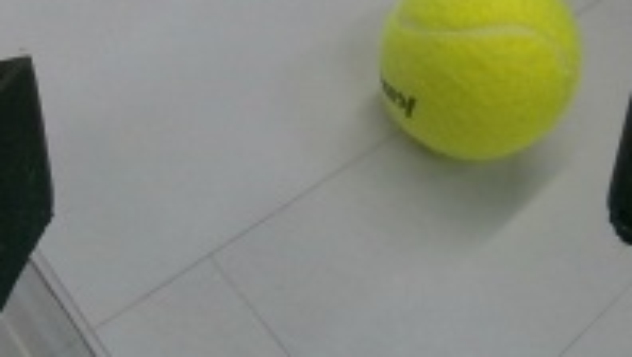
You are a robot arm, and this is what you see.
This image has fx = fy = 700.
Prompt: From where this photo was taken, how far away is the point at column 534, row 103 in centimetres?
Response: 21.5 cm.

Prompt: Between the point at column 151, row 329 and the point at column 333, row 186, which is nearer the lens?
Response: The point at column 151, row 329.

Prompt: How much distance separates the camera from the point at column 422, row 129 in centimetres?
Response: 23.0 cm.

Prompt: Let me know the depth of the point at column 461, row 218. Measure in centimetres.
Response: 24.2 cm.

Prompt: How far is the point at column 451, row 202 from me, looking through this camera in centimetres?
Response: 24.5 cm.

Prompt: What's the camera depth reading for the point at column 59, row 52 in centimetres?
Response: 25.6 cm.

